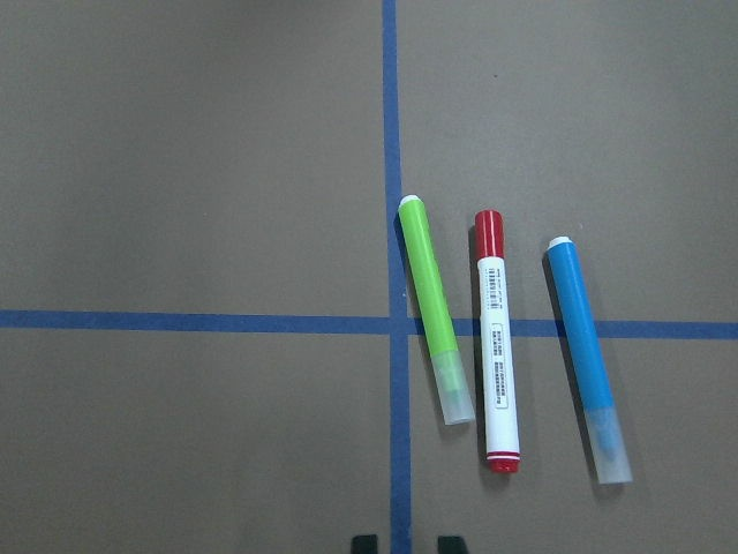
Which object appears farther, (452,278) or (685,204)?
(685,204)

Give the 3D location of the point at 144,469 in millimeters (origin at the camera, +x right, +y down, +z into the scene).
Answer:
(-109, 92, 259)

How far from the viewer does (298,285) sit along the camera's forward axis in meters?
0.302

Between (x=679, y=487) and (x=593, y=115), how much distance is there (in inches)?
9.17

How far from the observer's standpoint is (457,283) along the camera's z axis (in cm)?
30.5

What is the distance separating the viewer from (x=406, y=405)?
0.903 ft

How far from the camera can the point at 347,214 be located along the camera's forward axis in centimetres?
32.2

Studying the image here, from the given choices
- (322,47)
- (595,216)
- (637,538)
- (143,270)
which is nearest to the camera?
(637,538)

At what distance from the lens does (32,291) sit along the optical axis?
296 mm

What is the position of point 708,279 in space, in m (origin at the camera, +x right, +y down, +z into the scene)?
(0.196, 0.000, 0.309)

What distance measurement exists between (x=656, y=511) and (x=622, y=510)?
1.7 cm

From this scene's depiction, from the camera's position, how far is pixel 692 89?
0.371 meters

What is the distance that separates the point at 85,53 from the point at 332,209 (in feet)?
0.705

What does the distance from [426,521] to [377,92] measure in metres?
0.265

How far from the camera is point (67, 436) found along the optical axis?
26.4 centimetres

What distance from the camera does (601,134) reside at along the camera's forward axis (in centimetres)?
35.2

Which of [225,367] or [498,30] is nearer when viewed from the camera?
[225,367]

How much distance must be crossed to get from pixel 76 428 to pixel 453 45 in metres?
0.338

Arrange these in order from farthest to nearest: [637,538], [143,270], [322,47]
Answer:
[322,47] > [143,270] > [637,538]

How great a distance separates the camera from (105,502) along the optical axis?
0.826 ft

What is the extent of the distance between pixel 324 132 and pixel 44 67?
201 millimetres

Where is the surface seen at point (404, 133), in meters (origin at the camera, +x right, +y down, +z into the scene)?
(0.023, -0.095, 0.349)

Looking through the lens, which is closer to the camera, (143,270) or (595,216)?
(143,270)
